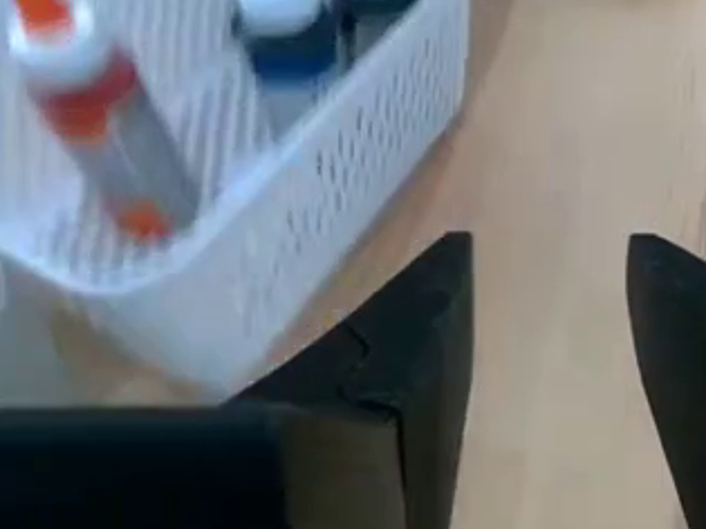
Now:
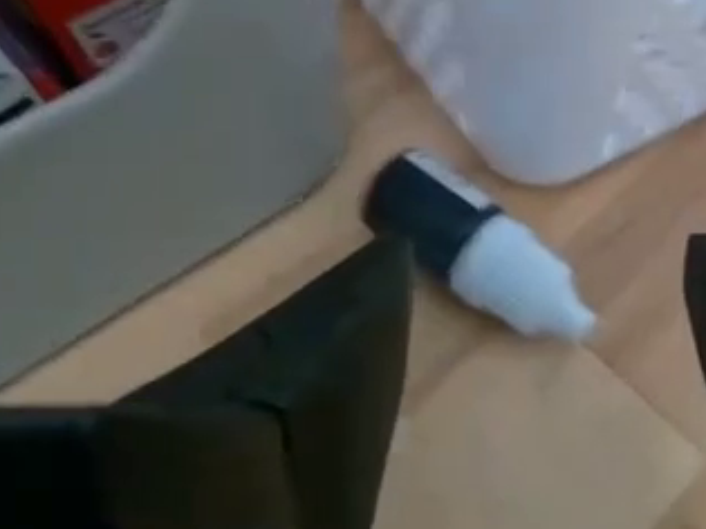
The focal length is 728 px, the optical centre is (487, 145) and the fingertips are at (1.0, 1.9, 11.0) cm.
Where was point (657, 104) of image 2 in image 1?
[279, 309]
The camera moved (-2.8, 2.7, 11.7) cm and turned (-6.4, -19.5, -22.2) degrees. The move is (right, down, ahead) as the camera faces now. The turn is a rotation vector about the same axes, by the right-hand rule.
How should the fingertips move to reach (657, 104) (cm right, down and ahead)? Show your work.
In image 1: (279, 309)
Lens distortion: small
Without the rotation = (279, 309) rotated by (6.4, 19.5, 22.2) degrees = (499, 182)
Shift in x = 499 - 657 = -158 px
Pixels from centre = 499 - 487 = 12 px
Depth = (focal length * move right - pixels from centre * move ahead) / shift = (728 * (-2.8) - 12 * 11.7) / (-158) = (-2038.4 - 140.4) / (-158) = -2178.8 / (-158) = 13.8 cm
Right of the camera = (x - centre x) * depth / focal length = (657 - 487) * 13.8 / 728 = 3.2 cm
Down from the camera = (y - centre y) * depth / focal length = (104 - 145) * 13.8 / 728 = -0.8 cm
Offset = (right, down, depth) - fingertips = (3.2, -0.8, 13.8) - (1.0, 1.9, 11.0) = (2.2, -2.7, 2.8) cm
Between the fingers? no
